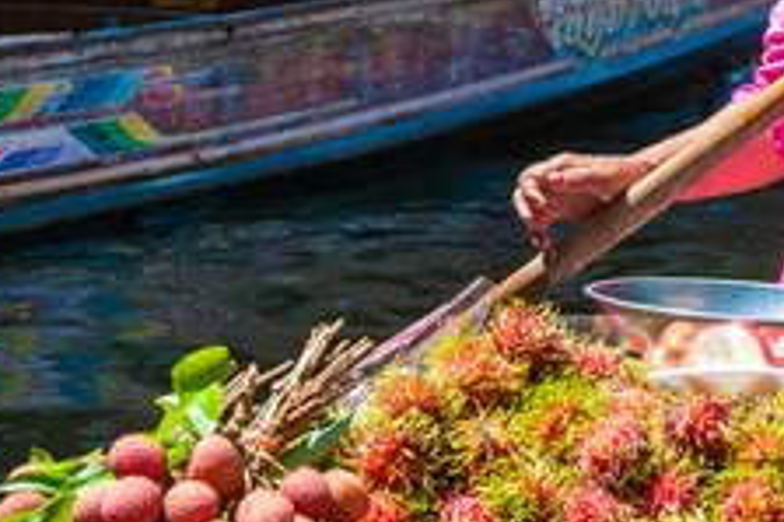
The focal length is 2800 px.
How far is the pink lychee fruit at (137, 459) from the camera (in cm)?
273.0
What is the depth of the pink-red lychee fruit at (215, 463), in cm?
273.4
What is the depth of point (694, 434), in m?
2.865
